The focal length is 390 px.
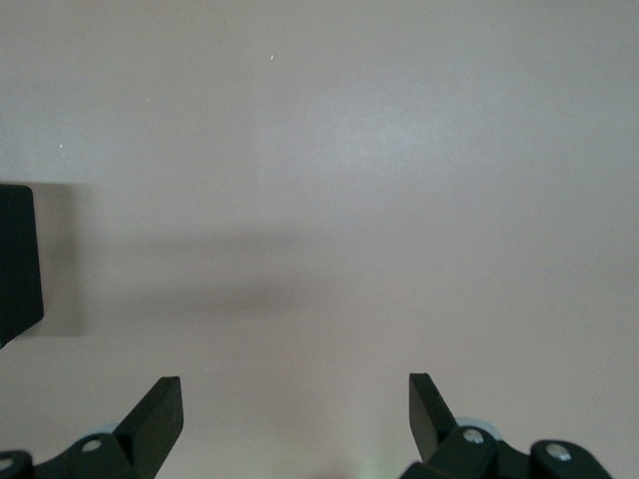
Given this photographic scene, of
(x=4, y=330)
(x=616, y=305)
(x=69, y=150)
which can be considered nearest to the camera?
(x=4, y=330)

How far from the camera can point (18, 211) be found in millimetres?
561

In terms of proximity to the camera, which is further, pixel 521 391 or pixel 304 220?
pixel 521 391

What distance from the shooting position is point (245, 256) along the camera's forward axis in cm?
62.6

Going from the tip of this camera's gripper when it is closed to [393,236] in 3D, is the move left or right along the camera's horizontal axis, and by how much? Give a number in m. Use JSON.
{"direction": "right", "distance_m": 0.126}

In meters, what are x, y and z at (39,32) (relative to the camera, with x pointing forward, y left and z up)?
(0.566, 0.417, 0.308)

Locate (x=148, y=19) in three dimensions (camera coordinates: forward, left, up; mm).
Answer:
(564, 256, 327)

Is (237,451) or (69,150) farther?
(237,451)

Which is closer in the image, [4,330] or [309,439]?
[4,330]

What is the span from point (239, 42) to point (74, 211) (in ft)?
1.214

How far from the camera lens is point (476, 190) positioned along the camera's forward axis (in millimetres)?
609

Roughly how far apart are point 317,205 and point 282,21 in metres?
0.276

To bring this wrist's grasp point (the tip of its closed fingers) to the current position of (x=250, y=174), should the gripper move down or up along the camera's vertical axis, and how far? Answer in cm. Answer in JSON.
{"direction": "up", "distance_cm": 16.4}

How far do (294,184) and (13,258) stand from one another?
42.0 centimetres

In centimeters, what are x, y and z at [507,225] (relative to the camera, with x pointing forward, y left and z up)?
(61.9, -29.9, 2.6)

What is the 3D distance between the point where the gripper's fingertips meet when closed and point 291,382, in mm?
535

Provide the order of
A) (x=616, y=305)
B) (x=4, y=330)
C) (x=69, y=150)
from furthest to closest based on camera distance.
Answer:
1. (x=616, y=305)
2. (x=69, y=150)
3. (x=4, y=330)

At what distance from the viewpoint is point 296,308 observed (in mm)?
642

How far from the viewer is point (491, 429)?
2.221 feet

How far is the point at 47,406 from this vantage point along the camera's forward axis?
2.196 feet

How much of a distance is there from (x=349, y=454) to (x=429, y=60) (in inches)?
26.53

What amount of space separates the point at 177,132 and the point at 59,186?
20.9 cm

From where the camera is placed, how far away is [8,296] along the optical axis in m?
0.536

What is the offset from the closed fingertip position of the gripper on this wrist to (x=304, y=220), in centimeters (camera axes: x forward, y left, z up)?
(45.3, 1.8, 9.3)

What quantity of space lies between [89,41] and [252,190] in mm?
323

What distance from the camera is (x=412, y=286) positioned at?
636mm

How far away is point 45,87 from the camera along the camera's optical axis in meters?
0.579
